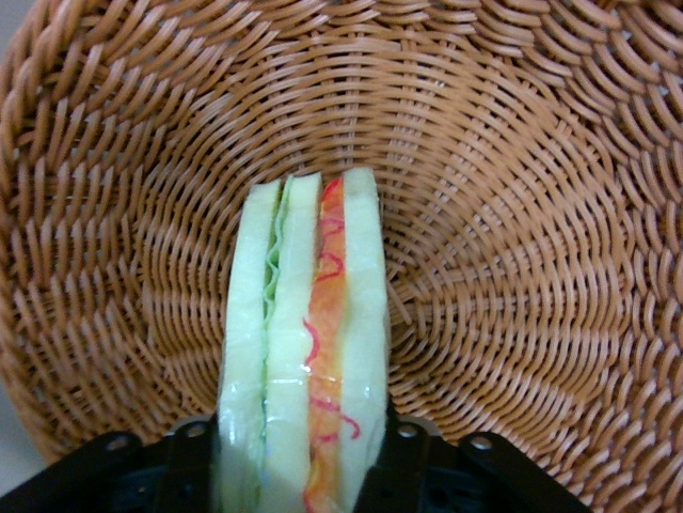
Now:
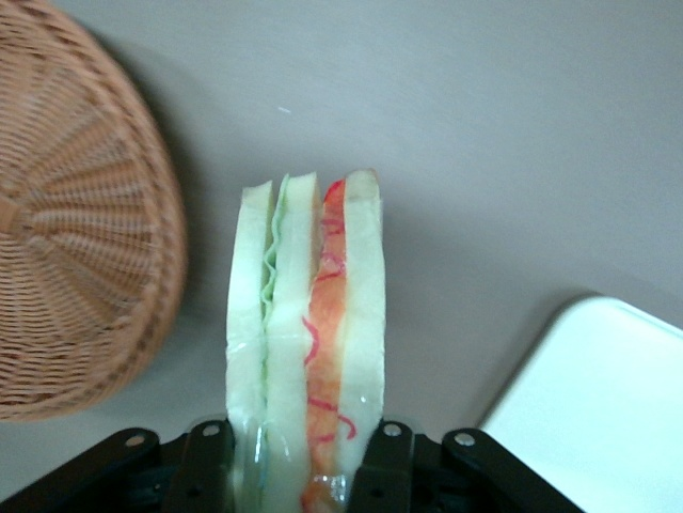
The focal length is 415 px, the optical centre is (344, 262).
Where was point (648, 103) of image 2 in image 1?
out of view
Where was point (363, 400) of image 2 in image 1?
moved
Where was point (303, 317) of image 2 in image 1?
moved
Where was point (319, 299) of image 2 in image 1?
moved
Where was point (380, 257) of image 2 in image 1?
moved
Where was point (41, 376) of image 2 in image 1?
out of view
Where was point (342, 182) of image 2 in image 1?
moved
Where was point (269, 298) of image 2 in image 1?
moved
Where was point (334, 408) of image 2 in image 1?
moved
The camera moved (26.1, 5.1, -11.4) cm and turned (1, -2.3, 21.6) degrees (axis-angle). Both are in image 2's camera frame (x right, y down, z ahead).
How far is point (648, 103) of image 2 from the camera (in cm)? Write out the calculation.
In image 1: out of view, so can't triangulate
Depth ≈ 26.5 cm
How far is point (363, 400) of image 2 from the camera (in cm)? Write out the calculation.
In image 1: it moved, so can't triangulate
Depth ≈ 11.4 cm
